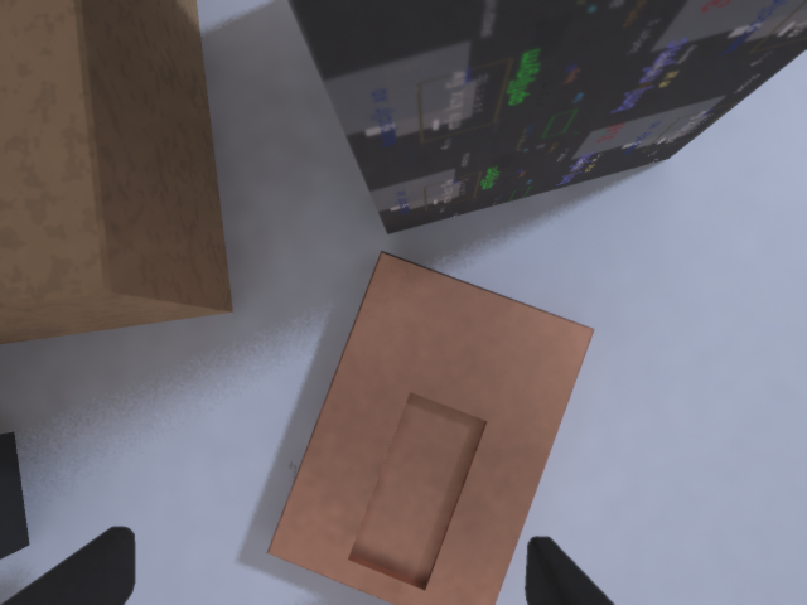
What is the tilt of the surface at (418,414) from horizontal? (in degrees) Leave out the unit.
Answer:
0
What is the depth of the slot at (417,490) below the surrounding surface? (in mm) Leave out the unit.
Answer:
4
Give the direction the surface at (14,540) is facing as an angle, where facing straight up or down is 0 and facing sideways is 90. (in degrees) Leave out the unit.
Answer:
90
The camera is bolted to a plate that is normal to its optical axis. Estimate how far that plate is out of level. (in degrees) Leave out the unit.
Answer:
5
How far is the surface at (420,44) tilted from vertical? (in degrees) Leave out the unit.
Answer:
0
